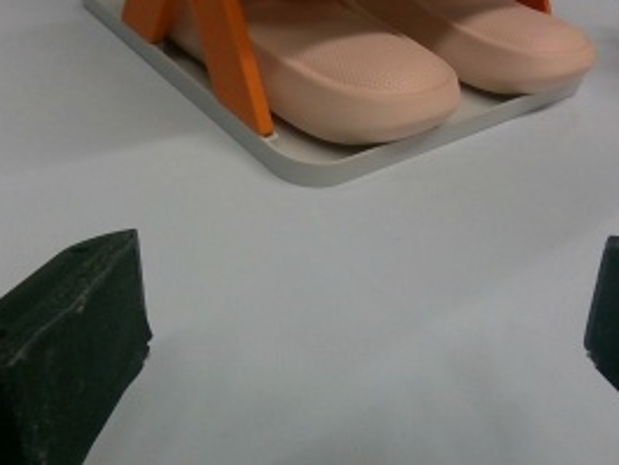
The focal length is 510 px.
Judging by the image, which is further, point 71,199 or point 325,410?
point 71,199

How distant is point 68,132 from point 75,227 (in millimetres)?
66

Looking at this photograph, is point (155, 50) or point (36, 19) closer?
point (155, 50)

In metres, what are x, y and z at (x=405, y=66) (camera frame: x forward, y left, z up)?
(0.227, -0.043, 0.074)

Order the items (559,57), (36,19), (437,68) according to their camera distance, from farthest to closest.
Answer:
(36,19) → (559,57) → (437,68)

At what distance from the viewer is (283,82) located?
0.732 feet

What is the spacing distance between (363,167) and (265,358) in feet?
0.35

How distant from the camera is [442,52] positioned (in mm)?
284

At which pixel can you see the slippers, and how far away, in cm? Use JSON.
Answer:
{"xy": [374, 54], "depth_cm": 22.9}

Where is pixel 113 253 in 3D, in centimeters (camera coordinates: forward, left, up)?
(8.5, 3.3, -0.4)

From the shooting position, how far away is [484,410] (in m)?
0.14

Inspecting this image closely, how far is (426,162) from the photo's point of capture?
238mm

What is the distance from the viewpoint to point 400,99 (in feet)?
0.69

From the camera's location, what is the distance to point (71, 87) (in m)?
0.25

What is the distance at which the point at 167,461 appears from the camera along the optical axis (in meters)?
0.12

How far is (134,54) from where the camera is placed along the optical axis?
29.1 cm

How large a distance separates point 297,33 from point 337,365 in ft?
0.53
